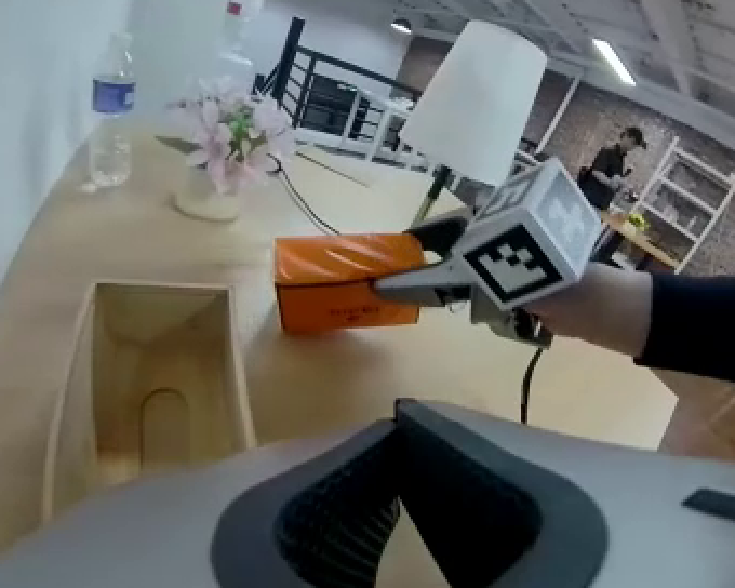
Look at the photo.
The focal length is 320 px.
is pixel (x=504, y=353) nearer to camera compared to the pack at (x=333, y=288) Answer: No
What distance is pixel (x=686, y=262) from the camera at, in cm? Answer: 307.2
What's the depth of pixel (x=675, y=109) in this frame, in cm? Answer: 290.6
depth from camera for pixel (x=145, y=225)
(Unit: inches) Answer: 15.4
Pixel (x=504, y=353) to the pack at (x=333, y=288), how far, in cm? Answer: 28.1
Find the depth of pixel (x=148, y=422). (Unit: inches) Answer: 9.2
